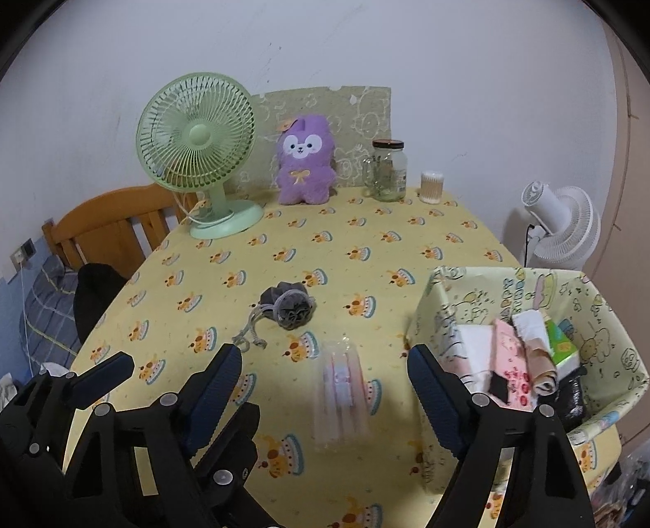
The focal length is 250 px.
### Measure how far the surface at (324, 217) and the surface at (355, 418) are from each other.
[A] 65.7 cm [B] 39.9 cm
B

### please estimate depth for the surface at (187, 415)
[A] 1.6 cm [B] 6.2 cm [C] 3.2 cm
B

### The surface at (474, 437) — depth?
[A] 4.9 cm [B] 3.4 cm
A

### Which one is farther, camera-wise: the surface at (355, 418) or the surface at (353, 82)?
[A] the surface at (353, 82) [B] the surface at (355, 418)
A

